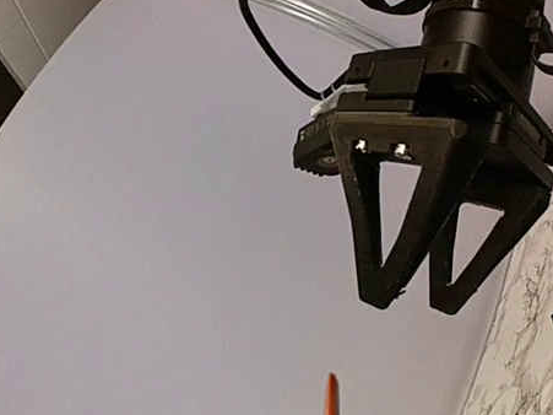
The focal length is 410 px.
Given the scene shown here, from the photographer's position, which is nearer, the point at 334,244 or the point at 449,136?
the point at 449,136

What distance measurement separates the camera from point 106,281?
23.58 inches

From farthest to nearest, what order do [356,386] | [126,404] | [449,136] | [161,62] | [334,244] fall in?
[161,62] → [334,244] → [356,386] → [126,404] → [449,136]

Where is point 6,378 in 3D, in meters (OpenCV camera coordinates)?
(-0.441, 0.258, 0.530)

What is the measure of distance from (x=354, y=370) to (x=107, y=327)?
389mm

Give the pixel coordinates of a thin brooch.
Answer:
[329,410]

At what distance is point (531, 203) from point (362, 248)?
0.283 feet

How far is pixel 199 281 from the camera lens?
61.7 cm

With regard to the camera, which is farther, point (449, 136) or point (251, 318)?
point (251, 318)

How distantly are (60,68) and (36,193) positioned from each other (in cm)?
24.7

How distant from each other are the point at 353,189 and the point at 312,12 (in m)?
0.720

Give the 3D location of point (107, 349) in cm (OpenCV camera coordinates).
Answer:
(-26.2, 20.8, 57.0)

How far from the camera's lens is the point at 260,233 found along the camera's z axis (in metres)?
0.649

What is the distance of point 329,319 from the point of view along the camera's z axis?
620mm

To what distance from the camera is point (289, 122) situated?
0.712 meters

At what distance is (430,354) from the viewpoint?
24.30 inches

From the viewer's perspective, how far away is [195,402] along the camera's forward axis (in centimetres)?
56.3

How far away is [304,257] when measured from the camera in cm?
64.6
